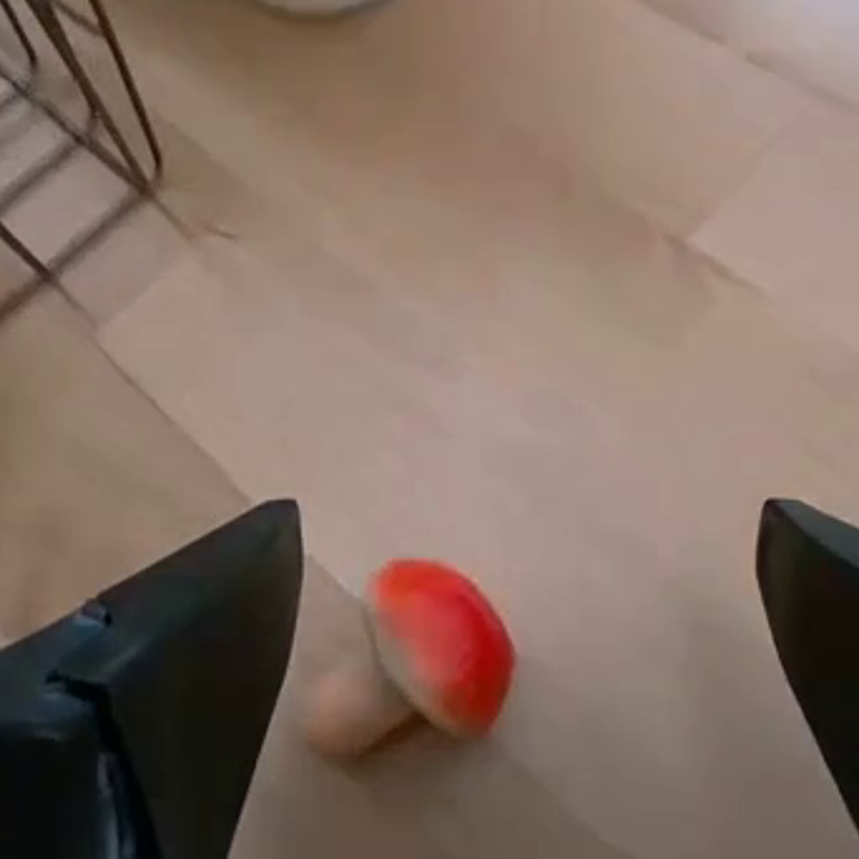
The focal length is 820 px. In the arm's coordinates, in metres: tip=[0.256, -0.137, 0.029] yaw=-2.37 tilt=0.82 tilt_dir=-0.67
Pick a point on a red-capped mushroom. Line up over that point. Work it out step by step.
Red-capped mushroom: at (413, 654)
Going straight down, the gripper lands at: (549, 605)
Error right in the image: about -0.019 m
Error up in the image: about -0.011 m
Image right, in the arm's axes = (cos(yaw), sin(yaw)) = (cos(-2.37), sin(-2.37)) = (-0.717, -0.697)
Image up, in the arm's axes = (-sin(yaw), cos(yaw)) = (0.697, -0.717)
Move = error right * image right + error up * image up = -0.019 * (-0.717, -0.697) + (-0.011) * (0.697, -0.717) = (0.006, 0.021) m
Goal = tip + move = (0.256, -0.137) + (0.006, 0.021) = (0.262, -0.116) m
Length of the move = sqrt(0.006^2 + 0.021^2) = 0.022 m
Lined up before moving (within 0.02 m)? 0.022 >= 0.02, so no
